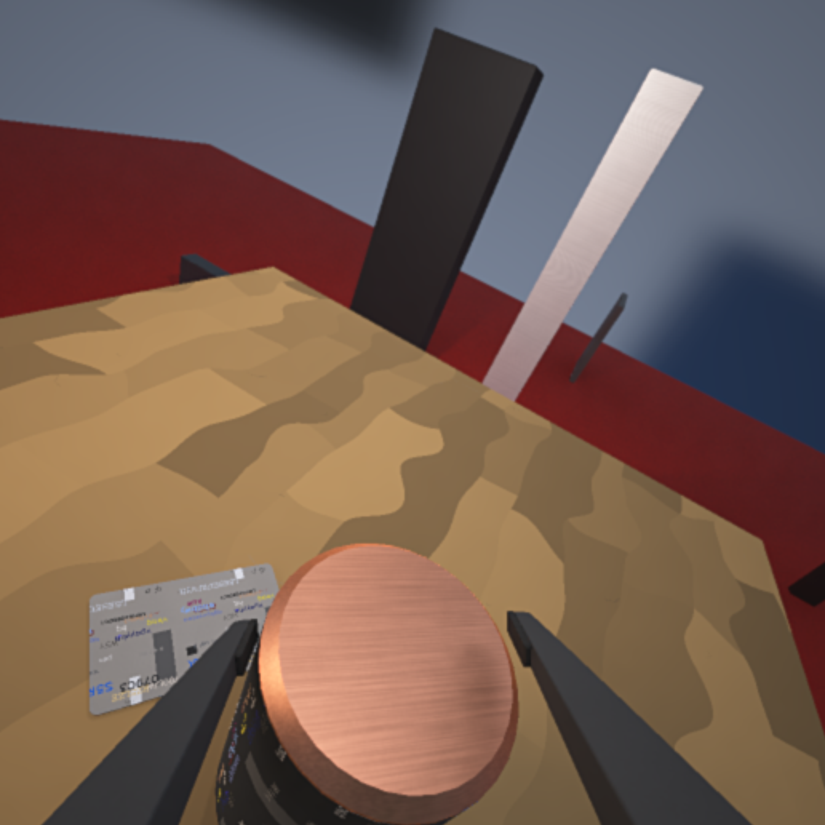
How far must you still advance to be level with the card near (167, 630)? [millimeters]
Around 78 mm forward.
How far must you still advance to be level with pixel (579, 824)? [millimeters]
Around 52 mm forward.
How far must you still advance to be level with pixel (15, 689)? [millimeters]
Around 43 mm forward.
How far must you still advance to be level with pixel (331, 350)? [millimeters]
Around 365 mm forward.
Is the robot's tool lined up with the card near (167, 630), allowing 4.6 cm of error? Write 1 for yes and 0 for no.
0
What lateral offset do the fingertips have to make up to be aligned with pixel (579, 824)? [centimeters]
About 8.9 cm right, I think.
